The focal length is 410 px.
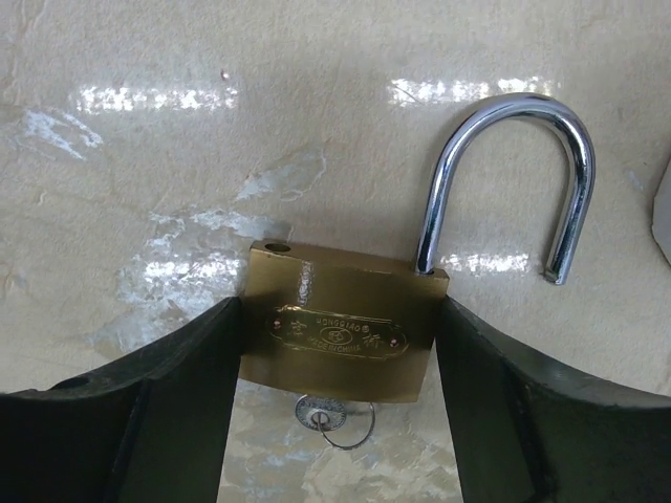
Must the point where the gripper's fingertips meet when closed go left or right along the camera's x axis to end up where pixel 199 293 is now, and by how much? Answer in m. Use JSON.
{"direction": "left", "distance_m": 0.051}

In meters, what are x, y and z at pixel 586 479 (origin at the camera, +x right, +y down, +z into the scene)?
(0.036, 0.033, 0.061)

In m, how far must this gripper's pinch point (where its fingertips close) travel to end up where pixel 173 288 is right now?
0.061

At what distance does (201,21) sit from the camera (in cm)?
12.3

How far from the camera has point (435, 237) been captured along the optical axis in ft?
0.451

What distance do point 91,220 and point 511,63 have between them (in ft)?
0.487

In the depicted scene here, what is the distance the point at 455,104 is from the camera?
131mm

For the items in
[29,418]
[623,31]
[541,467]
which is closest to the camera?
[29,418]

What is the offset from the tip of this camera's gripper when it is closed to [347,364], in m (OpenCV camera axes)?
(0.003, 0.018, -0.012)

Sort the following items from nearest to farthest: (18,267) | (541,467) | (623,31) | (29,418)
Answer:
1. (29,418)
2. (541,467)
3. (623,31)
4. (18,267)

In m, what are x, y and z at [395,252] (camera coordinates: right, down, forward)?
(0.018, -0.002, 0.146)

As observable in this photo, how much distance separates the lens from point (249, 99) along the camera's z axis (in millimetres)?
130

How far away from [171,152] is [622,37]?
0.480ft

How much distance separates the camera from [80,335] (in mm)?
156

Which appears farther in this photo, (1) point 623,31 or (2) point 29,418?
(1) point 623,31

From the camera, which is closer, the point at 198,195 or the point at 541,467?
the point at 541,467

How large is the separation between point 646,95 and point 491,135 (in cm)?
5.0

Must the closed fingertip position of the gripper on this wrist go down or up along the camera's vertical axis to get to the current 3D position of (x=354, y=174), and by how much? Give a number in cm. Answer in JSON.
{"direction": "up", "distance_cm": 4.6}

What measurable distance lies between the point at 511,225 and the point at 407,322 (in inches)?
1.97

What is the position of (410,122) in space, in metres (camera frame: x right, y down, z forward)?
(0.021, -0.044, 0.132)

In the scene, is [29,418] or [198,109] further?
[198,109]

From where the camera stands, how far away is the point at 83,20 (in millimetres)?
123

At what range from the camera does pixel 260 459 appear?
175mm

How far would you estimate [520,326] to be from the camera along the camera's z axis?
0.156 metres

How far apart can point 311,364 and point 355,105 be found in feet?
0.280

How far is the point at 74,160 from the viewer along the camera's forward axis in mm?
136

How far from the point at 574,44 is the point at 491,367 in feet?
0.339
